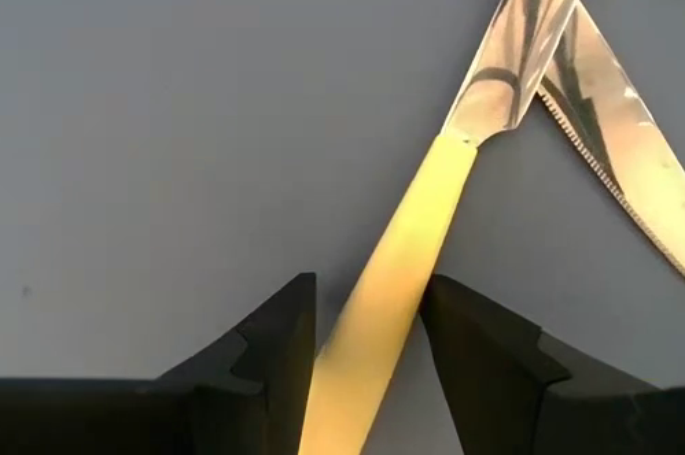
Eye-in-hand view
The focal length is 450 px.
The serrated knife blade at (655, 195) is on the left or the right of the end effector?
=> Right for the serrated knife blade at (655, 195).
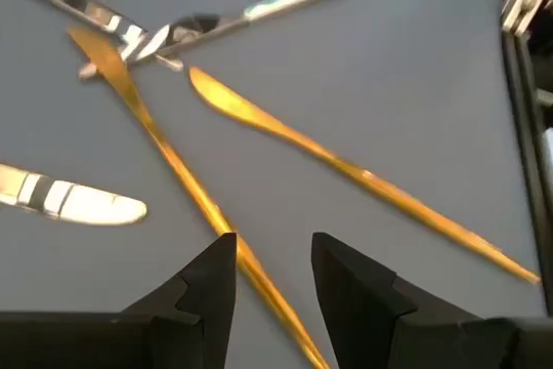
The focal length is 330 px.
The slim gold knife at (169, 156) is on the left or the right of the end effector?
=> Left for the slim gold knife at (169, 156).
